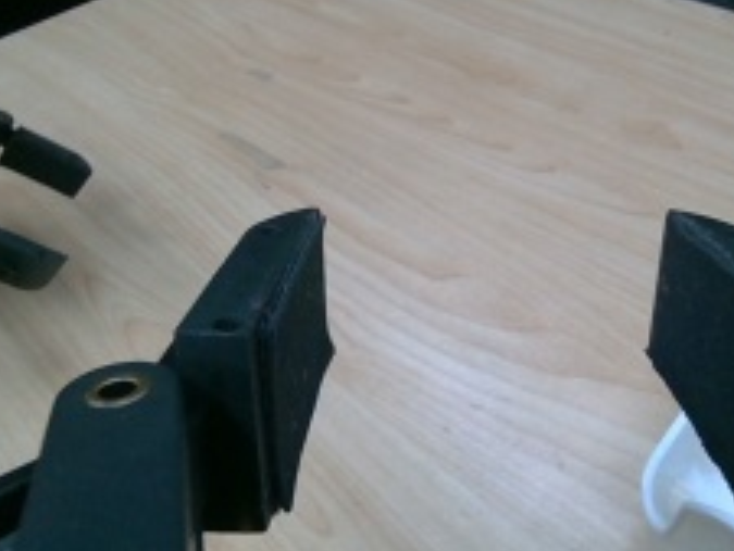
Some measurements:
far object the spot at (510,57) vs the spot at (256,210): spot at (510,57)
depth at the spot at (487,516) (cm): 26.7
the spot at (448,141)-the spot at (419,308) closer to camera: spot at (419,308)
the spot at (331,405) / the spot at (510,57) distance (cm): 29.5
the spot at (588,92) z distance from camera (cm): 44.4
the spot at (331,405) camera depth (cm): 31.0
